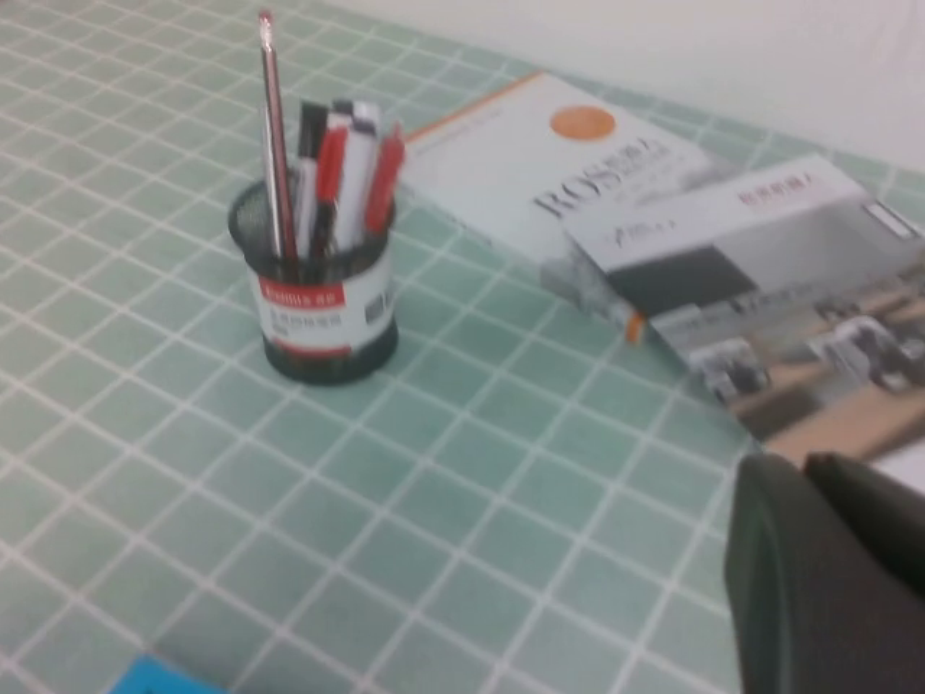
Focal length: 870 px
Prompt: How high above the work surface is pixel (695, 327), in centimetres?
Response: Its height is 2.0cm.

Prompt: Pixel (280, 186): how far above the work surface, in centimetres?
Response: It's 11.5cm up.

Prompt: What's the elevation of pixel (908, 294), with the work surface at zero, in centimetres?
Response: Its height is 1.6cm.

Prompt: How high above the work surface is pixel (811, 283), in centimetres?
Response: Its height is 1.7cm.

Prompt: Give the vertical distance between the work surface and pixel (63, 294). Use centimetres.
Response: It's 0.0cm up.

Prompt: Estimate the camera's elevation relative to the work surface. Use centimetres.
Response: The camera is at 38.5cm.

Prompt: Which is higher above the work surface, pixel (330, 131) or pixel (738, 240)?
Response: It's pixel (330, 131).

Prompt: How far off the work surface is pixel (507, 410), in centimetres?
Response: It's 0.0cm up.

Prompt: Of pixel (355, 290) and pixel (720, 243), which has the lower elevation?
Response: It's pixel (720, 243).

